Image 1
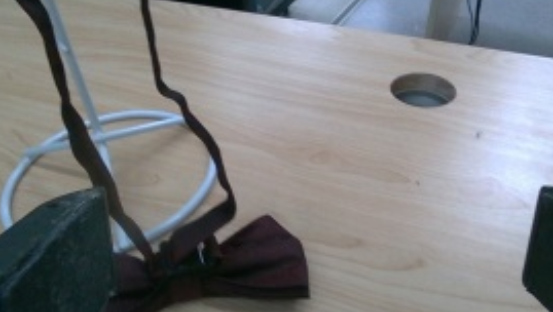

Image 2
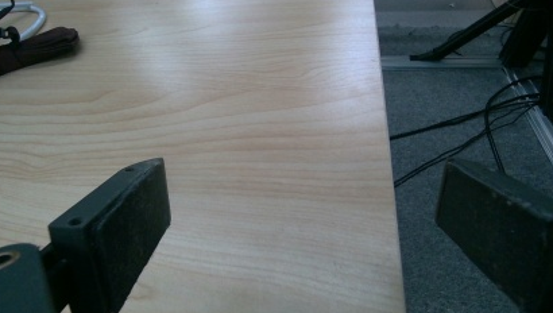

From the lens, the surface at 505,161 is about ninety-seven centimetres away.
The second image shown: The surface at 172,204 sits fifteen centimetres from the camera.
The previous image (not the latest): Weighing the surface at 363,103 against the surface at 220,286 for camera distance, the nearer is the surface at 220,286.
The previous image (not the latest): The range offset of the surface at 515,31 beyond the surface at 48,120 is one hundred fifty centimetres.
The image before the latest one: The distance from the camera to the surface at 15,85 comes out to thirty-nine centimetres.
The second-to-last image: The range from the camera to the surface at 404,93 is thirty-six centimetres.
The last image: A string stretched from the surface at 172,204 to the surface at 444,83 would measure one hundred thirty-six centimetres.
